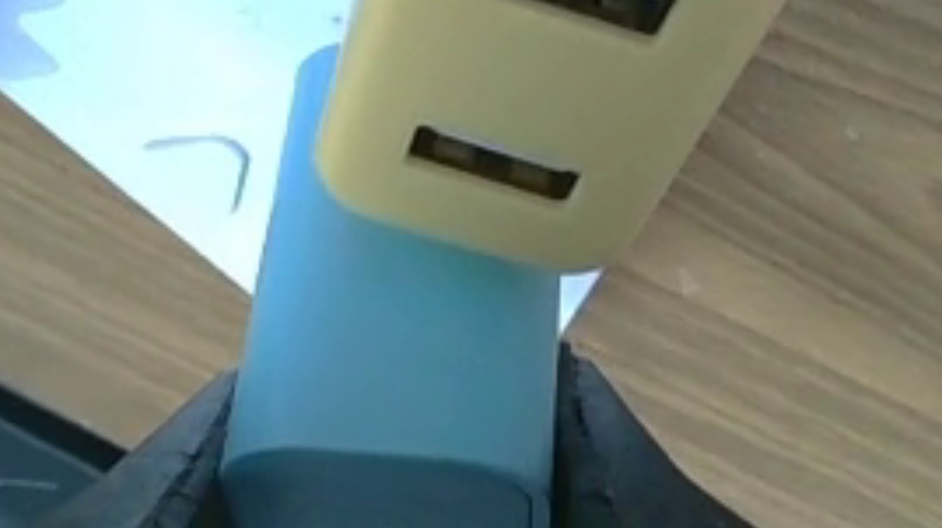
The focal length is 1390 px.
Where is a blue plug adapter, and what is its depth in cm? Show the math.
Location: (397, 382)
Edge pixels: (249, 318), (553, 368)
Size in pixels = sqrt((553 - 249)**2 + (368 - 318)**2) = 308 px
Physical size ~ 2.6 cm
Depth = focal length * physical size / size in pixels = 1390 * 2.6 / 308 = 11.7 cm
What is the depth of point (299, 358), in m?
0.114
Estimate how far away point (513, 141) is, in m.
0.100
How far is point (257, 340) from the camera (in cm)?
11.9
